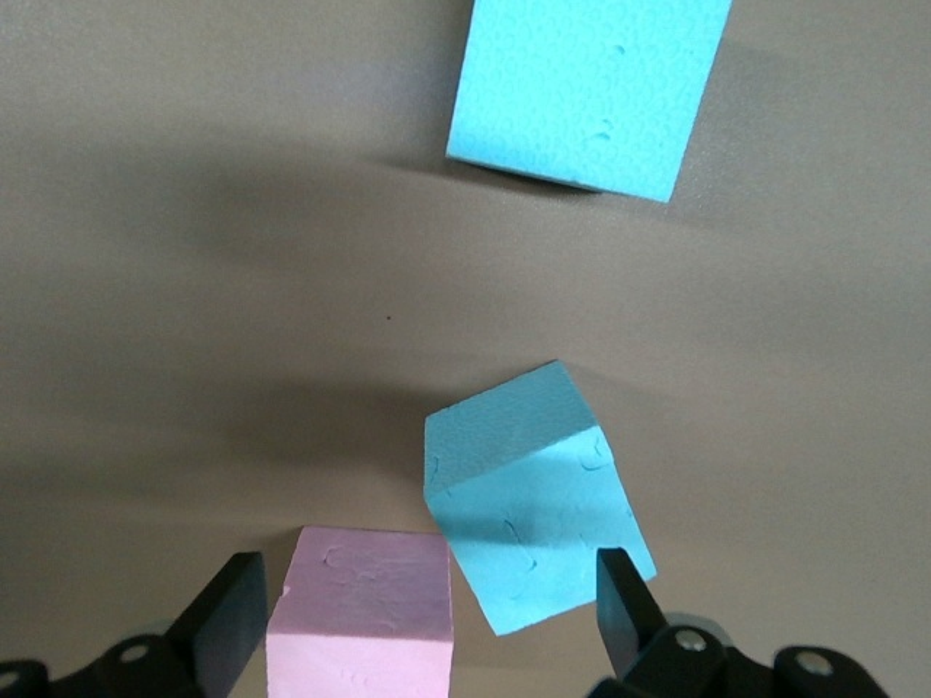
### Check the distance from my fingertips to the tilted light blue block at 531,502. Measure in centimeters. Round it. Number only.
3

